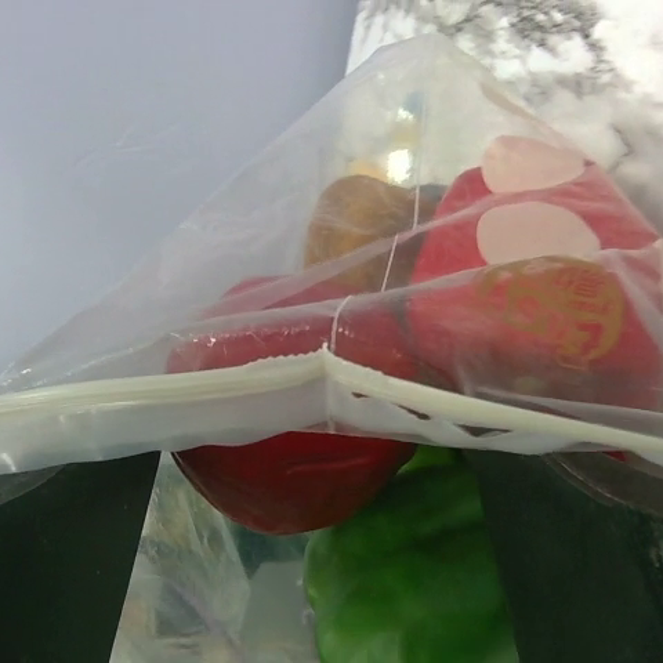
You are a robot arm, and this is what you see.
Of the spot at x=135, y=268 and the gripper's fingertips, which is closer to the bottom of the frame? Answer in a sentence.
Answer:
The gripper's fingertips are nearer the bottom of the frame than the spot at x=135, y=268.
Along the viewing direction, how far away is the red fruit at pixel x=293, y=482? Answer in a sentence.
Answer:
It's 116 millimetres away.
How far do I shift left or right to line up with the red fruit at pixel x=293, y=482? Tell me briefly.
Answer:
3 millimetres left, approximately.
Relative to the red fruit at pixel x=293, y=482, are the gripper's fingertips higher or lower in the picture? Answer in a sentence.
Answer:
The gripper's fingertips are higher in the picture.
